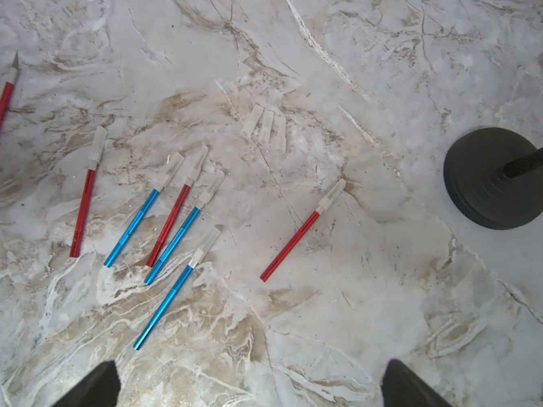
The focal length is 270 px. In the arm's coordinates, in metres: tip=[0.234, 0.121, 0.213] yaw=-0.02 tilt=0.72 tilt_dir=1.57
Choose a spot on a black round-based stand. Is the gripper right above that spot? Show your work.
Black round-based stand: at (496, 171)
Going straight down, the gripper lands at: (256, 324)
Offset right in the image ≈ 0.272 m
Offset up in the image ≈ 0.159 m
Image right, in the arm's axes = (cos(yaw), sin(yaw)) = (cos(-0.02), sin(-0.02)) = (1.000, -0.020)
Image up, in the arm's axes = (-sin(yaw), cos(yaw)) = (0.020, 1.000)
Move = offset right · image right + offset up · image up = 0.272 · (1.000, -0.020) + 0.159 · (0.020, 1.000) = (0.275, 0.154) m
Goal = tip + move = (0.234, 0.121) + (0.275, 0.154) = (0.509, 0.275) m
Distance to move = √(0.275² + 0.154²) = 0.315 m
Lined up (within 0.02 m)? 0.315 ≥ 0.02, so no
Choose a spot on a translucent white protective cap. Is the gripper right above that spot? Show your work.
Translucent white protective cap: at (207, 242)
Going straight down, the gripper lands at: (256, 324)
Offset right in the image ≈ -0.054 m
Offset up in the image ≈ 0.080 m
Image right, in the arm's axes = (cos(yaw), sin(yaw)) = (cos(-0.02), sin(-0.02)) = (1.000, -0.020)
Image up, in the arm's axes = (-sin(yaw), cos(yaw)) = (0.020, 1.000)
Move = offset right · image right + offset up · image up = -0.054 · (1.000, -0.020) + 0.080 · (0.020, 1.000) = (-0.052, 0.081) m
Goal = tip + move = (0.234, 0.121) + (-0.052, 0.081) = (0.182, 0.202) m
Distance to move = √((-0.052)² + 0.081²) = 0.096 m
Lined up (within 0.02 m)? 0.096 ≥ 0.02, so no
